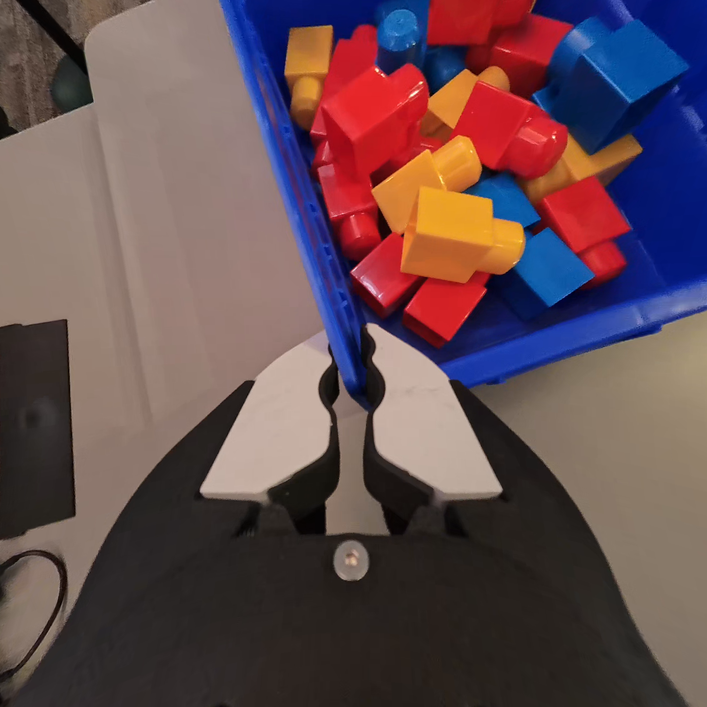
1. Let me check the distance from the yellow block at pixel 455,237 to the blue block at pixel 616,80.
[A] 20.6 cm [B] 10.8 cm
[B] 10.8 cm
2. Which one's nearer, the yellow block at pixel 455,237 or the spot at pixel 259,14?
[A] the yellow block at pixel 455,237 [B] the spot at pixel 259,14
[A] the yellow block at pixel 455,237
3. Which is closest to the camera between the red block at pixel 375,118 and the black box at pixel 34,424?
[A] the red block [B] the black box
[A] the red block
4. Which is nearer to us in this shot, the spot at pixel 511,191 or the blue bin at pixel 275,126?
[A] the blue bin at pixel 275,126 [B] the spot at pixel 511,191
[A] the blue bin at pixel 275,126
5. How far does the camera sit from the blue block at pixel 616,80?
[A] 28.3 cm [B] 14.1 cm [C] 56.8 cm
[B] 14.1 cm
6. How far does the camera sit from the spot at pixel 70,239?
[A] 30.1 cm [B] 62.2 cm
[A] 30.1 cm
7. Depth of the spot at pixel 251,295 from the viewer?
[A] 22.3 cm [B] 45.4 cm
[A] 22.3 cm
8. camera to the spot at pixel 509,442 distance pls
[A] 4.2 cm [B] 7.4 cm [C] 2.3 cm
[B] 7.4 cm
